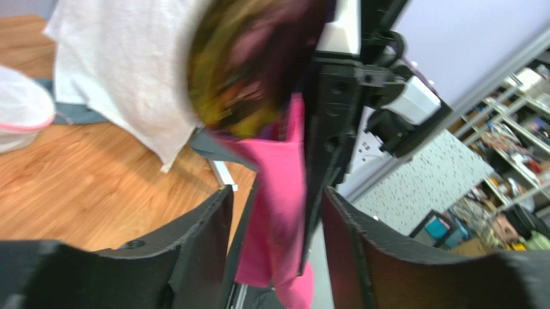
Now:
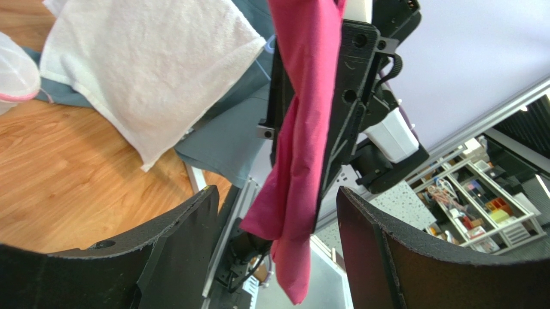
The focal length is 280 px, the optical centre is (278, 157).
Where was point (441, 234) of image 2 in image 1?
[505, 184]
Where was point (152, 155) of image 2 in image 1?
[170, 156]
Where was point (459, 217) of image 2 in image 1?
[523, 162]
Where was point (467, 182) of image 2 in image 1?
[529, 121]
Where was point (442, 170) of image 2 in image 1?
[496, 113]
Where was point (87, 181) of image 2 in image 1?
[114, 190]
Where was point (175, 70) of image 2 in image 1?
[171, 69]
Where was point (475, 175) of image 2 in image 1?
[539, 112]
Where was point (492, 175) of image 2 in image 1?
out of view
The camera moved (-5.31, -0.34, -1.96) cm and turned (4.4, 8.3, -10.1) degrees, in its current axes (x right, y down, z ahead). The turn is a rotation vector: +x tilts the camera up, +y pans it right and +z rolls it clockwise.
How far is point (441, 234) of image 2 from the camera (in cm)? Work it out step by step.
Match in image 1: (505, 184)
Lens distortion: small
With the camera's turn undone = (505, 184) rotated by (-4.4, -8.3, 10.1) degrees = (438, 235)
Parallax in x = 438 - 441 = -3 px, too small to triangulate
Depth by eye ≈ 431.2 cm
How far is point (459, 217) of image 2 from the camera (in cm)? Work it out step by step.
Match in image 1: (523, 162)
Lens distortion: small
With the camera's turn undone = (523, 162) rotated by (-4.4, -8.3, 10.1) degrees = (455, 217)
Parallax in x = 455 - 459 = -4 px, too small to triangulate
Depth by eye ≈ 431.8 cm
